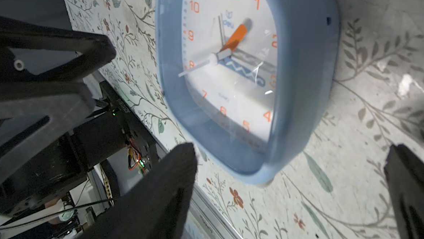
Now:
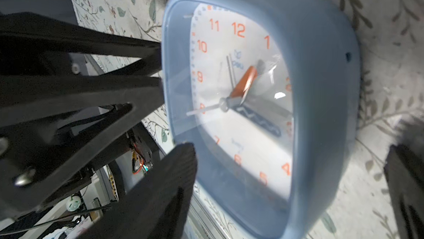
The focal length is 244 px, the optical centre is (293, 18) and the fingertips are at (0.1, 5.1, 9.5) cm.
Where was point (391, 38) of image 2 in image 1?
out of view
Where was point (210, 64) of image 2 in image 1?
[202, 24]
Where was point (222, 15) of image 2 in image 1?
out of view
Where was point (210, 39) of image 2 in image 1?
[203, 0]
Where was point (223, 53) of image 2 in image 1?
[215, 14]
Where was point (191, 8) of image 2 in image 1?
out of view
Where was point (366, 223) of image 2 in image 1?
[361, 174]
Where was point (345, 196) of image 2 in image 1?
[340, 150]
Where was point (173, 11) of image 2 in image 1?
out of view
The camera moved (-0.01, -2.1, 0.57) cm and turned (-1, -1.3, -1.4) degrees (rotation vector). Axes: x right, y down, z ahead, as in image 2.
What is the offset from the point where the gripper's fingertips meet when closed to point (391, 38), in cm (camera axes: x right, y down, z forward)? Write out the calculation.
Match in image 1: out of view, so can't triangulate
Estimated depth ≈ 9.0 cm
Right of the camera = (x - centre x) * depth / focal length = (391 - 293) * 9.0 / 244 = 3.6 cm
Down from the camera = (y - centre y) * depth / focal length = (38 - 18) * 9.0 / 244 = 0.7 cm
From the fingertips = (right, down, depth) - fingertips = (3.6, 0.7, 9.0) - (0.1, 5.1, 9.5) = (3.5, -4.4, -0.5) cm
Between the fingers? no
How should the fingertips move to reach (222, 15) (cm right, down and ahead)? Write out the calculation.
Match in image 1: out of view, so can't triangulate
Estimated depth ≈ 11.0 cm
Right of the camera = (x - centre x) * depth / focal length = (222 - 293) * 11.0 / 244 = -3.2 cm
Down from the camera = (y - centre y) * depth / focal length = (15 - 18) * 11.0 / 244 = -0.1 cm
From the fingertips = (right, down, depth) - fingertips = (-3.2, -0.1, 11.0) - (0.1, 5.1, 9.5) = (-3.3, -5.2, 1.5) cm
Between the fingers? no
